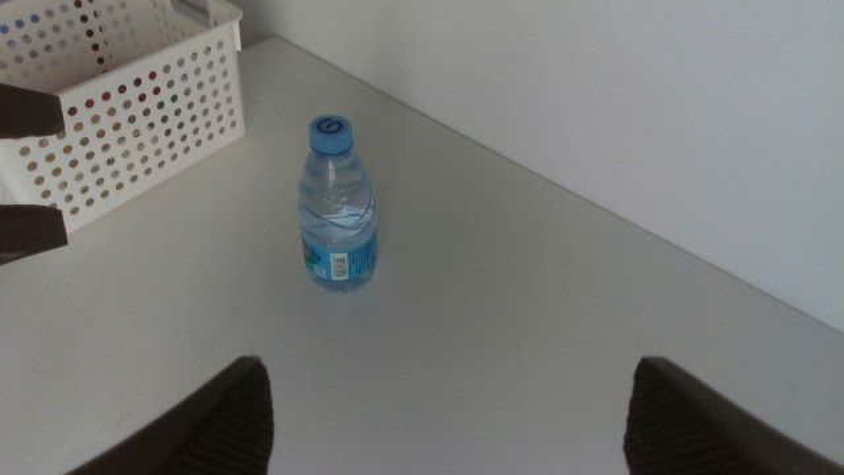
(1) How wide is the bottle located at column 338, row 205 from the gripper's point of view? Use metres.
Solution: Approximately 0.062 metres.
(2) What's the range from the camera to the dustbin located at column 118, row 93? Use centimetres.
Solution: It's about 51.3 centimetres away.
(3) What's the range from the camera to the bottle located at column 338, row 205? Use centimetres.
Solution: Maybe 46.3 centimetres.
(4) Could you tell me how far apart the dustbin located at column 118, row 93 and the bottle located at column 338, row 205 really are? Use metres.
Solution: 0.224 metres or so.
